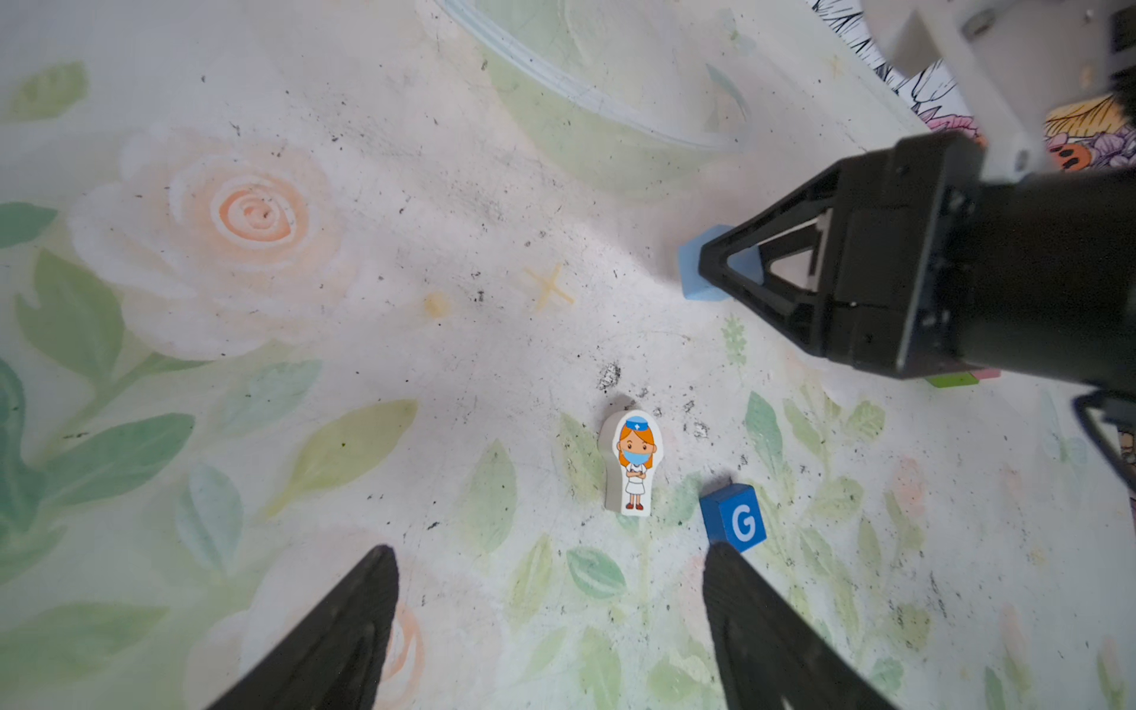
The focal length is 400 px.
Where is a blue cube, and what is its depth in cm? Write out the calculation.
Location: (731, 513)
Edge pixels: (705, 526), (759, 512)
Size in the image = √((759 − 705)² + (526 − 512)²) = 56 px
Physical size ≈ 3.3 cm
Distance from the camera = focal length × physical size ÷ size in the image = 400 × 3.3 ÷ 56 = 23.6 cm
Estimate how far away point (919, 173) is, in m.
0.11
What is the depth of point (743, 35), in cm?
36.1
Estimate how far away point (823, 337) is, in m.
0.14
